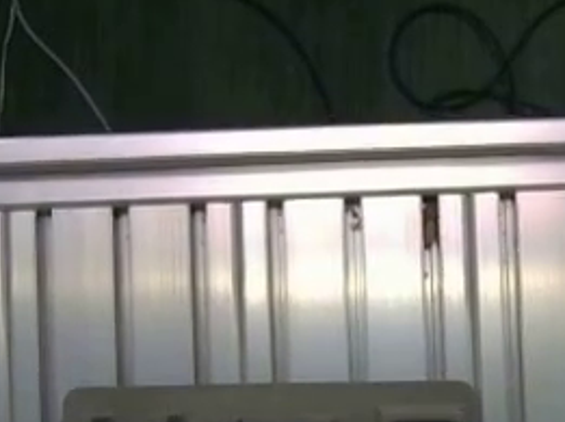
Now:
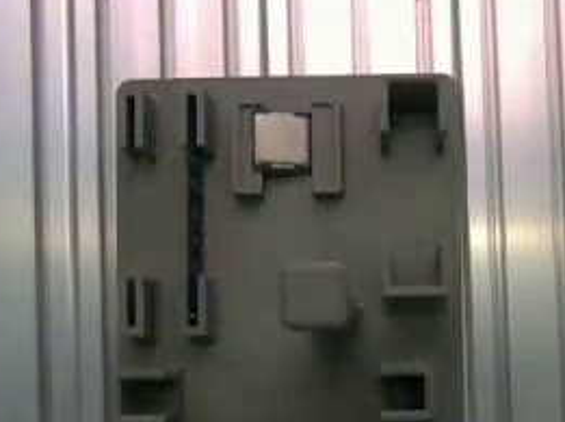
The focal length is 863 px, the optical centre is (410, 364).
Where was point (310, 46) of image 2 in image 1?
[297, 342]
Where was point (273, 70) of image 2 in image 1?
[253, 373]
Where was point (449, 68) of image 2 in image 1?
[464, 370]
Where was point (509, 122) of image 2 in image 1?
out of view
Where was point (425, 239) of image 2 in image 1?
out of view
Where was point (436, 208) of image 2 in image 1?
out of view
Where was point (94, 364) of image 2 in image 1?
out of view
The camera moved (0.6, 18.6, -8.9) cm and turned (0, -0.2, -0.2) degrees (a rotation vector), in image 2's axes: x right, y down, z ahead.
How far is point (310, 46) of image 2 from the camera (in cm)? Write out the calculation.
Match in image 1: (297, 342)
Lens distortion: small
Without the rotation = (297, 342) rotated by (0, 0.2, 0.2) degrees = (300, 342)
Parallax in y = 342 - 46 = 296 px
Pixels from centre = 342 - 364 = -22 px
Depth = (focal length × move down - pixels from centre × move ahead) / parallax = (863 × 18.6 - (-22) × (-8.9)) / 296 = (16051.8 - 195.8) / 296 = 15856 / 296 = 53.6 cm
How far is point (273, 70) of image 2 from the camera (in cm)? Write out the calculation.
Match in image 1: (253, 373)
Lens distortion: small
Without the rotation = (253, 373) rotated by (0, 0.2, 0.2) degrees = (256, 372)
Parallax in y = 372 - 70 = 302 px
Pixels from centre = 372 - 364 = 8 px
Depth = (focal length × move down - pixels from centre × move ahead) / parallax = (863 × 18.6 - 8 × (-8.9)) / 302 = (16051.8 - (-71.2)) / 302 = 16123 / 302 = 53.4 cm
